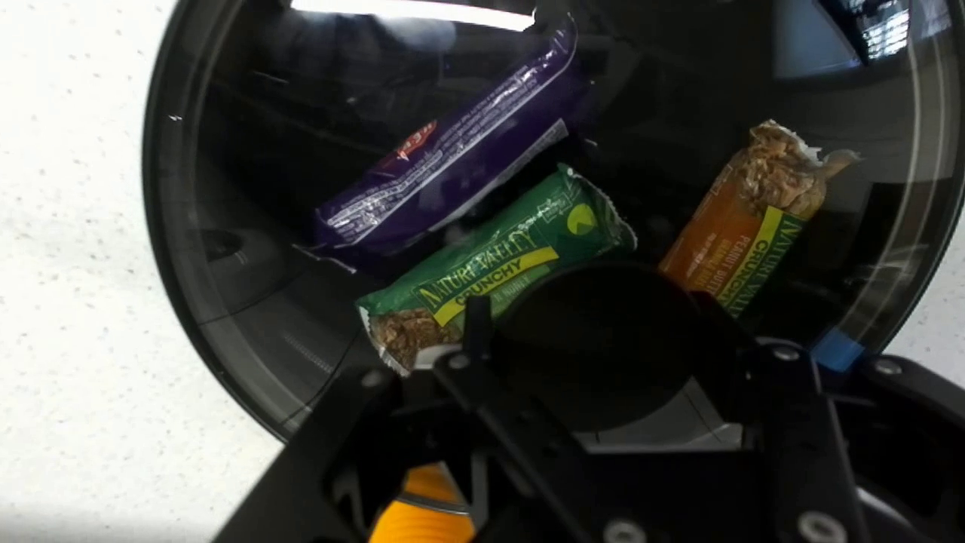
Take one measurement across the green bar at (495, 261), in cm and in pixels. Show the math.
True size ≈ 12.7 cm
Edges: (366, 331), (610, 200)
Size in the image = √((610 - 366)² + (331 - 200)²) = 277 px
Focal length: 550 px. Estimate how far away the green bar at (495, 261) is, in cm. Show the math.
Distance from the camera = focal length · true size / size in the image = 550 · 12.7 / 277 = 25.2 cm
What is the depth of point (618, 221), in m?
0.245
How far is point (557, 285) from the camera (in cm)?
14.8
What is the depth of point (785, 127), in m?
0.226
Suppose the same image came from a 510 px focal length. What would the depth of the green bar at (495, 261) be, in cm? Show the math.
Distance from the camera = focal length · true size / size in the image = 510 · 12.7 / 277 = 23.4 cm
